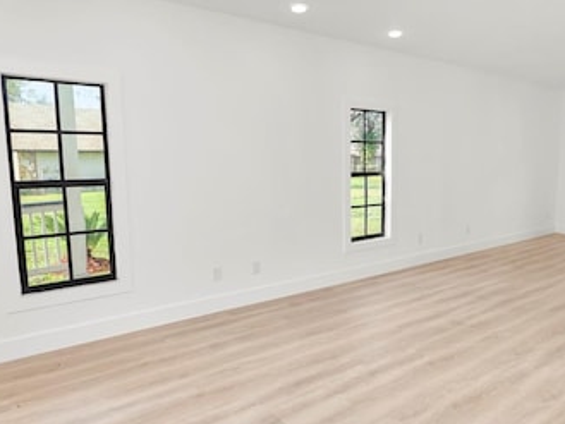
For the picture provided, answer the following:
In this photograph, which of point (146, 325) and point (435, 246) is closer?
point (146, 325)

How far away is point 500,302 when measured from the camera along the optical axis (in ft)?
13.9

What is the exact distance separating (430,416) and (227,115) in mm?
2983

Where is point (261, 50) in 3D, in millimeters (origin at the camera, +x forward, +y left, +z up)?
(4421, 150, 1501)

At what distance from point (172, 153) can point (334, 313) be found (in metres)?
1.95

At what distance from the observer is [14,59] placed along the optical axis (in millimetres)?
3446

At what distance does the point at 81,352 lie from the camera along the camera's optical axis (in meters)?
3.65

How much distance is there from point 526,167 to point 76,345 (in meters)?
6.82

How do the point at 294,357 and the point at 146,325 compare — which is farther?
the point at 146,325

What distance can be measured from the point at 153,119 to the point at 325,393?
2.52 meters

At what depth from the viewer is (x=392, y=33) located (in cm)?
457

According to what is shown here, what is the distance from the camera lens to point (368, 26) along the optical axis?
438 centimetres

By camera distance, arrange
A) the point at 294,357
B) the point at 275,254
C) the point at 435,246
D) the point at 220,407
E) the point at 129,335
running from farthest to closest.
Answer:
1. the point at 435,246
2. the point at 275,254
3. the point at 129,335
4. the point at 294,357
5. the point at 220,407

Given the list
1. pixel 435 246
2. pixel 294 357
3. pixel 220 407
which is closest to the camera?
pixel 220 407

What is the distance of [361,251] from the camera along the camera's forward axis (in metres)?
5.34

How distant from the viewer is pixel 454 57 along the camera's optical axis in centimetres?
559

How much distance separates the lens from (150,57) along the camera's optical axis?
12.8ft

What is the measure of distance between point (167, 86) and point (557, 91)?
6982 mm

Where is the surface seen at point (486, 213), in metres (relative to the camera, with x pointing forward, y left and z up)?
(6.69, -3.15, -0.03)

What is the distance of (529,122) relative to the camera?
719cm

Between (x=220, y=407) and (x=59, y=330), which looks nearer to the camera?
(x=220, y=407)

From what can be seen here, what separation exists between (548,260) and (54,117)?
5.86m

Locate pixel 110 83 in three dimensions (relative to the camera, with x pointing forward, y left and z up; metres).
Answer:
(3.76, 1.24, 0.97)
